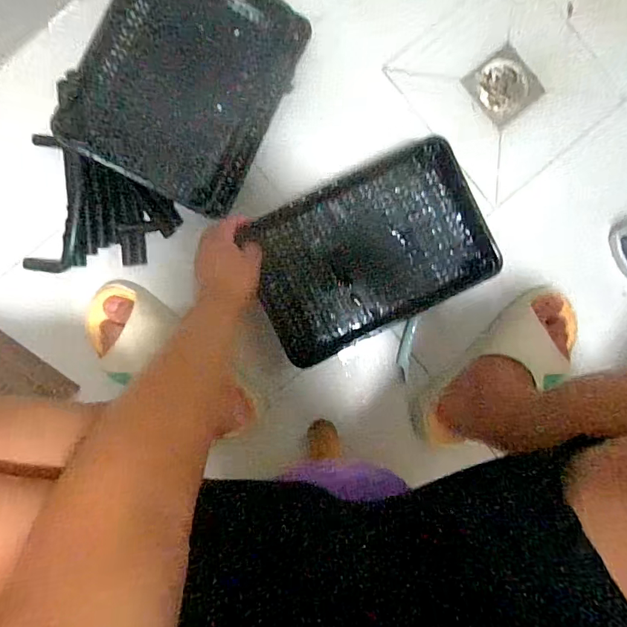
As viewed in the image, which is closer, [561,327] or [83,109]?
[83,109]

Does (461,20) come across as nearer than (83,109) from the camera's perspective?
No

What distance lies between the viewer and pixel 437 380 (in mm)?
709

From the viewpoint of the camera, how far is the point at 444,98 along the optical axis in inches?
28.07

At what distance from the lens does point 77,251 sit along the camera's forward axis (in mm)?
668

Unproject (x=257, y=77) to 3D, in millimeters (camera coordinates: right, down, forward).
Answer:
(-80, -343, 641)

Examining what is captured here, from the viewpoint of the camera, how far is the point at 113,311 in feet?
2.168

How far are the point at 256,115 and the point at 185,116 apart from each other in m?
0.100

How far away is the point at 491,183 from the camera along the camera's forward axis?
2.359ft

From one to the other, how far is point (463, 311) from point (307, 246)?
28.4 cm

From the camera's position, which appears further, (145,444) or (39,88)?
(39,88)

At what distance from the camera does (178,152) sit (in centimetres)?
63.4

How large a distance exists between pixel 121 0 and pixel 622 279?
2.760ft

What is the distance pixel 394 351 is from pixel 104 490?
48.7cm

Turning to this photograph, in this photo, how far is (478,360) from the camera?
66.4 cm

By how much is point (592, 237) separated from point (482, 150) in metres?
0.241

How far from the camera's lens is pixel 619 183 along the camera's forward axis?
693 mm

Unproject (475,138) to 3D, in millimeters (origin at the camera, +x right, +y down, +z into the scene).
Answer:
(261, -281, 712)

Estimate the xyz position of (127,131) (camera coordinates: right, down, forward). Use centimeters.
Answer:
(-25.1, -24.6, 60.5)

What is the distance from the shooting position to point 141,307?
66.6cm

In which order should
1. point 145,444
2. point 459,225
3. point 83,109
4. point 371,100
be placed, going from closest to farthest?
point 145,444, point 83,109, point 459,225, point 371,100

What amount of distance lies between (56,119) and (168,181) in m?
0.149

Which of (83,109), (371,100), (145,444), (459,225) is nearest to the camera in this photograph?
(145,444)
